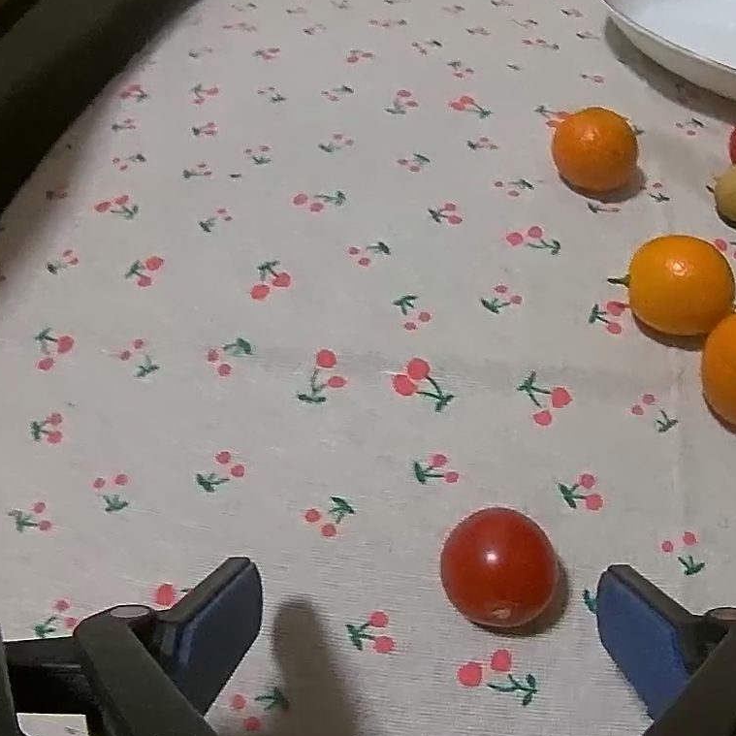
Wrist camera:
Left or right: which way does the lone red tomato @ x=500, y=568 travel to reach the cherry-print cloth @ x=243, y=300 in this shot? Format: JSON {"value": "left"}
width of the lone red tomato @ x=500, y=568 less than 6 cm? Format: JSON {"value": true}
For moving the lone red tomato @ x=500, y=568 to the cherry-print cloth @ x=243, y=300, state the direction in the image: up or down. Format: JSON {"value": "up"}
